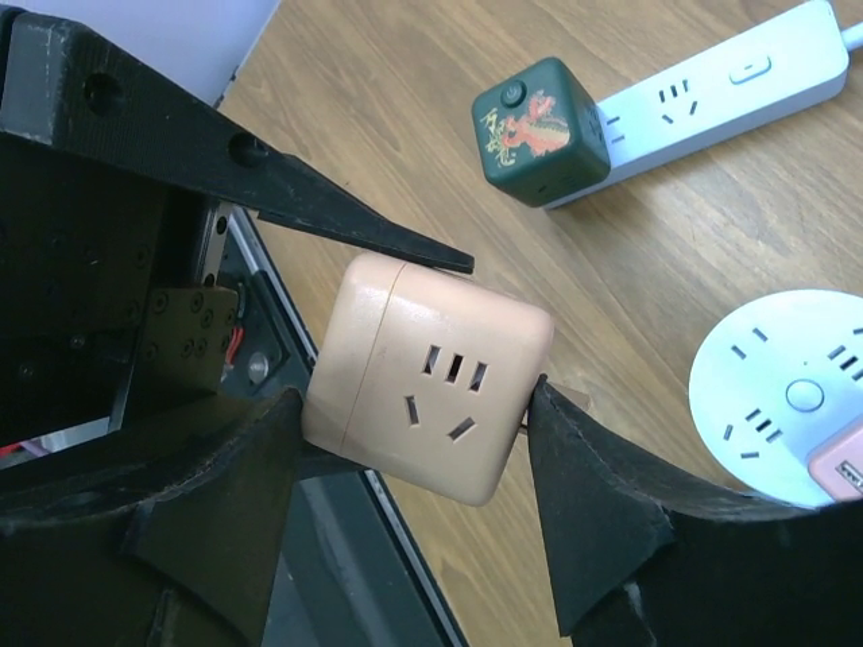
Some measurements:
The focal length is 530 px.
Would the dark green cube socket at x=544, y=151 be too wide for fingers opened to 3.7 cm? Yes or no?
Yes
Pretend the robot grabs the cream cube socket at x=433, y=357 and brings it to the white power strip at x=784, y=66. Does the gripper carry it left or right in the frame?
right
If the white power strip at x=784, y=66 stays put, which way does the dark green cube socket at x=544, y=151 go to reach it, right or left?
right
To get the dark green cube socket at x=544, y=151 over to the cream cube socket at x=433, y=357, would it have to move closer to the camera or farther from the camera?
closer
